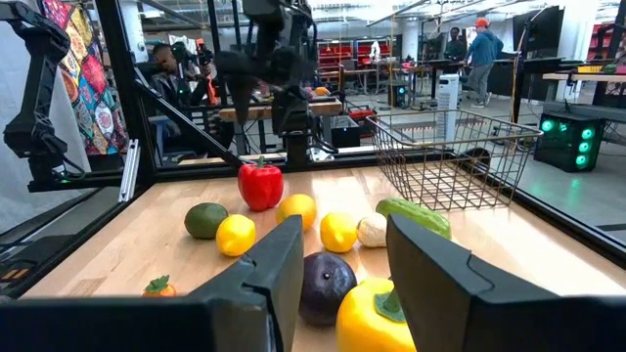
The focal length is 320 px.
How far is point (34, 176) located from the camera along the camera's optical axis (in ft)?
2.512

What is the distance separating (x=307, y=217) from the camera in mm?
480

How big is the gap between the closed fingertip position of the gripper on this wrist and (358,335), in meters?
0.145

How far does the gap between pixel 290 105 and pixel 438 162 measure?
36.2cm

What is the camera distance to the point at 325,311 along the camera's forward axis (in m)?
0.294

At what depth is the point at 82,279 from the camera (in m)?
0.422

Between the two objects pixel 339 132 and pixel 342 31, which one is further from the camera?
pixel 342 31

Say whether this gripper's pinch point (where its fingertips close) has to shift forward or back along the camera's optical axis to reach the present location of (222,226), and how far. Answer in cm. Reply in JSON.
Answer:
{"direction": "forward", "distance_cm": 33.1}

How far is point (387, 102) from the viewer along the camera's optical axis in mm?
4528

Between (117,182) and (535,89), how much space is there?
3.945m

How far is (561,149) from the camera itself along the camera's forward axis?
111.41 inches

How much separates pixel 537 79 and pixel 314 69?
12.286 ft

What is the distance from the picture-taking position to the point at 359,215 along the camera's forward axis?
0.549m

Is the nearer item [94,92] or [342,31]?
[94,92]

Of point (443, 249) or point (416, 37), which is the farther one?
point (416, 37)

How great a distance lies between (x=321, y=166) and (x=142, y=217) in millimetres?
410

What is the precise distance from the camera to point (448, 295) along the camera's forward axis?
6.7 centimetres

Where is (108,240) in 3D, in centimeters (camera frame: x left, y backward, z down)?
(34.2, -52.7, 10.6)

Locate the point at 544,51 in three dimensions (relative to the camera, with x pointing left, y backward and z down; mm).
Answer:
(-2475, -3380, -1342)

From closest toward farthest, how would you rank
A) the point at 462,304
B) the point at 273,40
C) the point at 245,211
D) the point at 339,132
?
1. the point at 462,304
2. the point at 273,40
3. the point at 245,211
4. the point at 339,132

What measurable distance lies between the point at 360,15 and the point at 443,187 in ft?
14.740

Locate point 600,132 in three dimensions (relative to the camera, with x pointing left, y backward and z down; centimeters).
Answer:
(-242.2, -266.5, -37.2)

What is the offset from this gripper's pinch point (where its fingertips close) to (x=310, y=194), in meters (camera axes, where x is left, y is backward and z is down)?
(0.016, -0.550, 0.018)

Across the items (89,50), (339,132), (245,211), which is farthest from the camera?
(89,50)

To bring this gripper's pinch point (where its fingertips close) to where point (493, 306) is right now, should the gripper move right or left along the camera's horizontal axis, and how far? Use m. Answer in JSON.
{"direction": "right", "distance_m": 0.020}

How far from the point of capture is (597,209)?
2.165 m

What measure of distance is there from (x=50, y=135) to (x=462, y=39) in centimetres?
491.3
